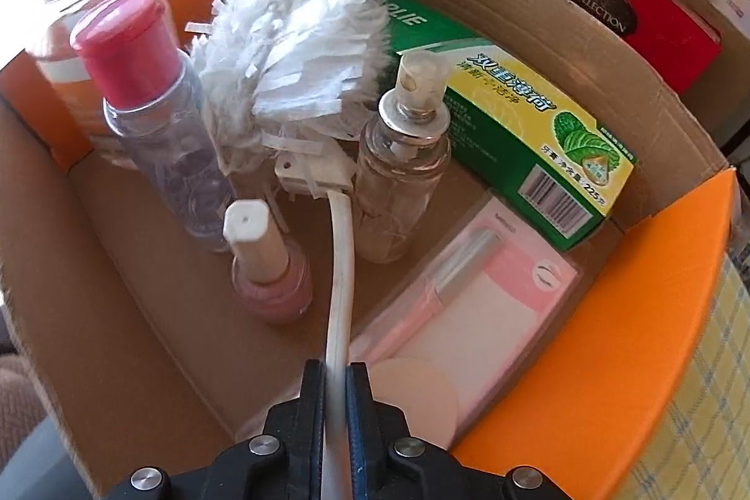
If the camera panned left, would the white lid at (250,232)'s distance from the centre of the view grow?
no
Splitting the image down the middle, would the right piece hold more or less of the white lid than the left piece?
less
